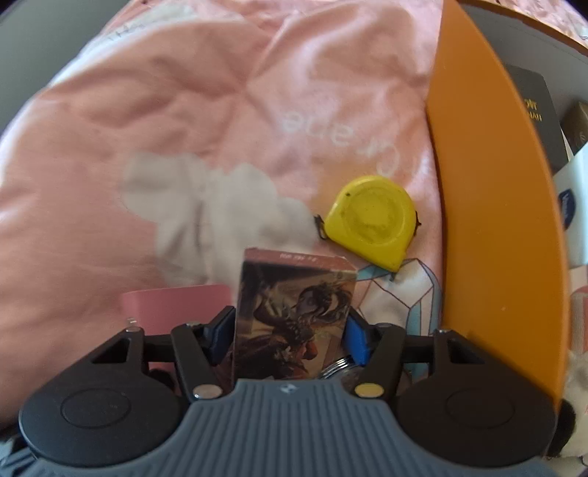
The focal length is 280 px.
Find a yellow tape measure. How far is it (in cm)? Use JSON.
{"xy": [371, 219], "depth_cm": 15.0}
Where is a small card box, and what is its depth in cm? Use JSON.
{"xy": [294, 315], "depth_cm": 10.4}
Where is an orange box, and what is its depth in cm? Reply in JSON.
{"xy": [488, 219], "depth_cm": 8.6}
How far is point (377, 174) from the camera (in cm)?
16.4
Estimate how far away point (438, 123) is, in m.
0.154
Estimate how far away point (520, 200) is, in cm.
6.1
